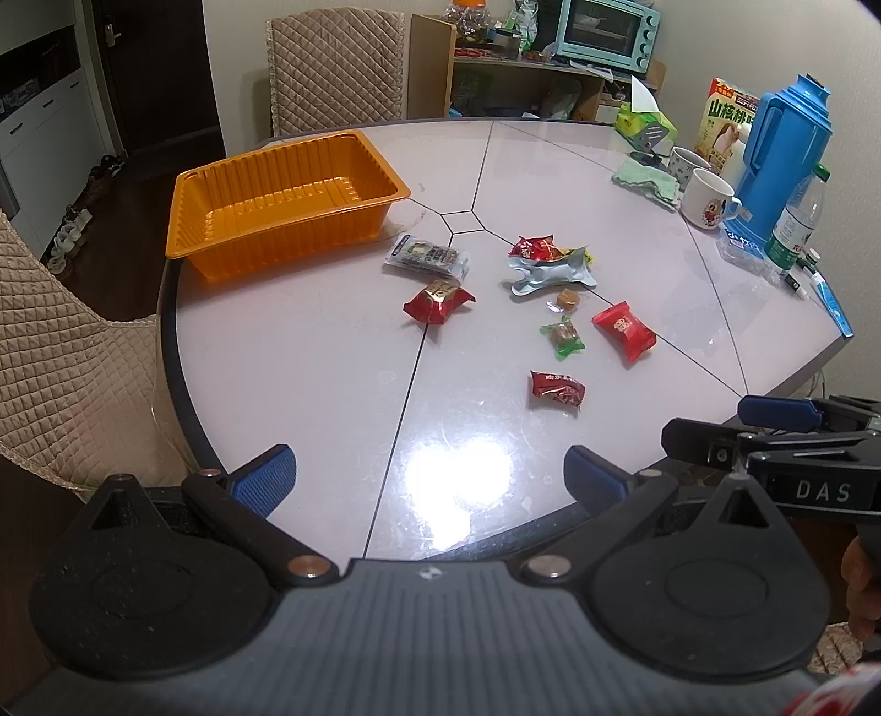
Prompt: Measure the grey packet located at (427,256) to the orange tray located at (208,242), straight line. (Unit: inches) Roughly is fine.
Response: 9 in

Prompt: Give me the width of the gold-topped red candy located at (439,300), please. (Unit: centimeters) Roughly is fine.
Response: 3 cm

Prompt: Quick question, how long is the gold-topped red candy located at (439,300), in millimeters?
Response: 54 mm

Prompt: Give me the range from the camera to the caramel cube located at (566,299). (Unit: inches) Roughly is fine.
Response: 17 in

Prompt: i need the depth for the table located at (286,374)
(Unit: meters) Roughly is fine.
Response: 0.36 m

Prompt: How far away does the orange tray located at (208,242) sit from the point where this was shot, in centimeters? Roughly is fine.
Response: 37 cm

